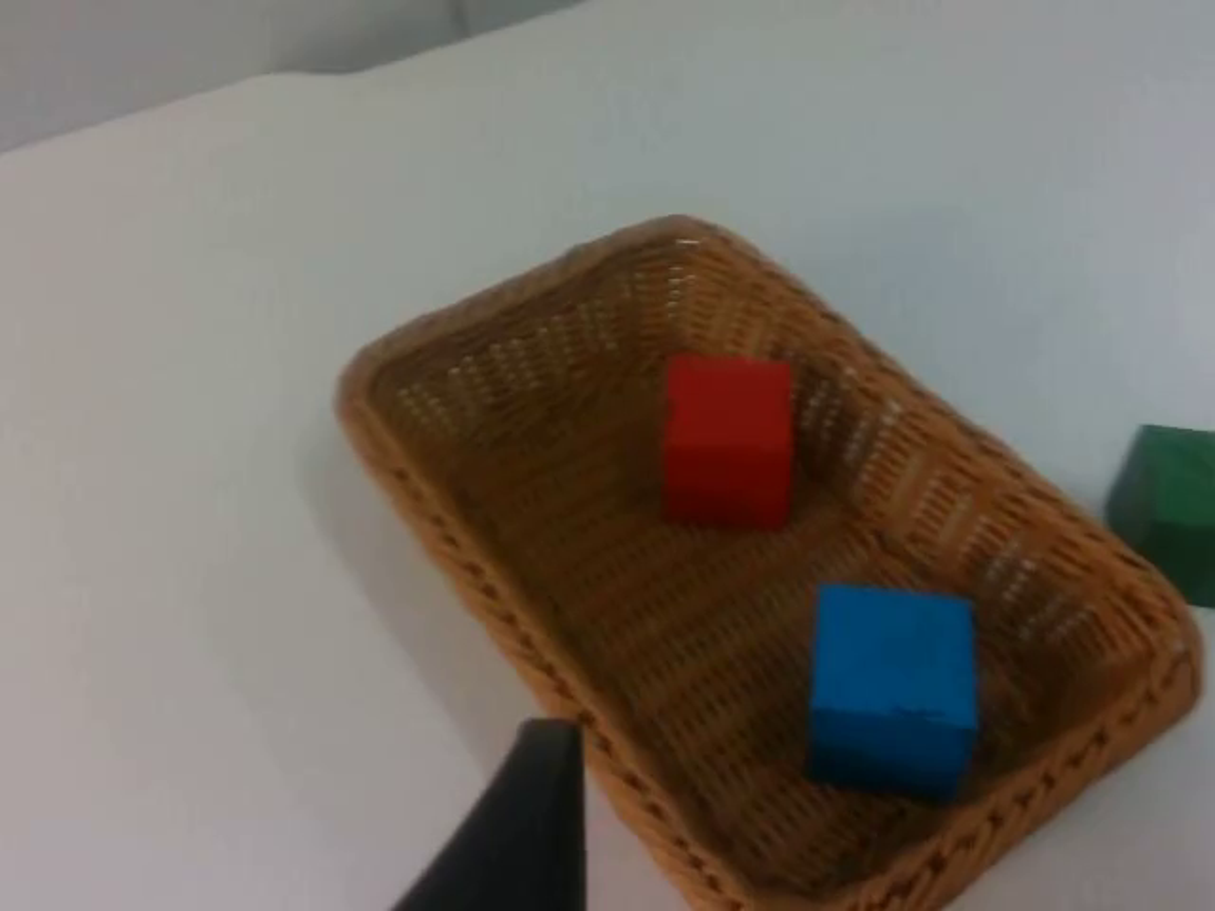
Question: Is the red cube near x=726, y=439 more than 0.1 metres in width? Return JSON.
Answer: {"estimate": false}

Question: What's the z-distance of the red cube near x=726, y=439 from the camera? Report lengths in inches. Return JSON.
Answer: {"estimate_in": 17.5}

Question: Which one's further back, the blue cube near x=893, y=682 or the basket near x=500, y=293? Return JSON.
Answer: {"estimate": "basket"}

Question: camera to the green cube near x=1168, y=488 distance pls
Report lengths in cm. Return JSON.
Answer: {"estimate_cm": 44.0}

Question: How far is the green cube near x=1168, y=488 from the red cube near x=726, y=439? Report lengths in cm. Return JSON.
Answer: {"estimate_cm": 16.6}

